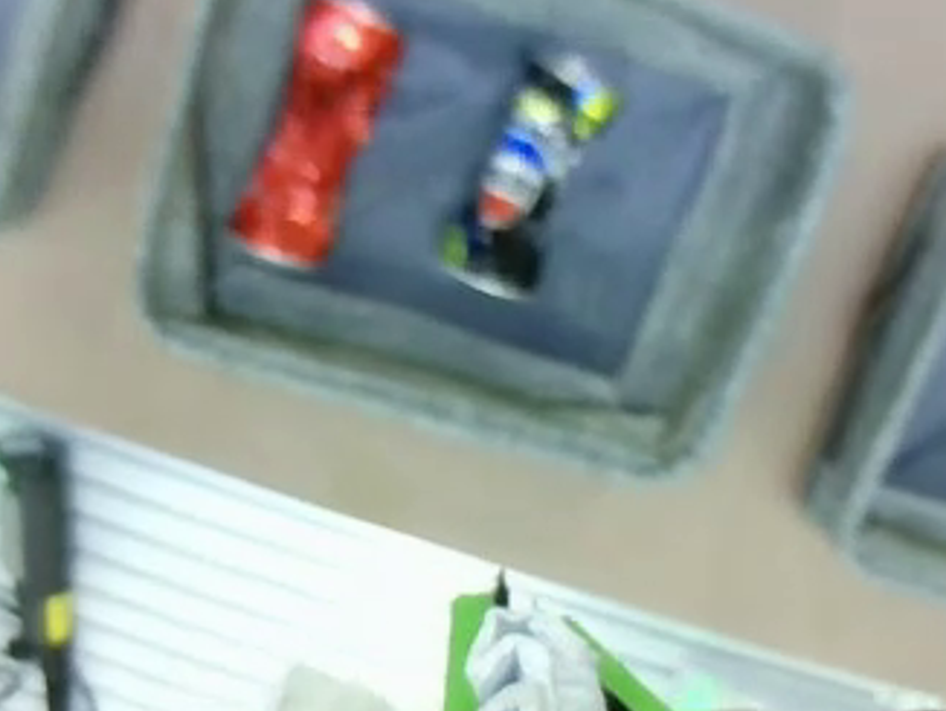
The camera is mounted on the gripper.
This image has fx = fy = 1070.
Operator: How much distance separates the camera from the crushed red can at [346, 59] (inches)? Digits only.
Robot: 18.0
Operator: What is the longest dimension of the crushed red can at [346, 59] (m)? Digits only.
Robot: 0.125
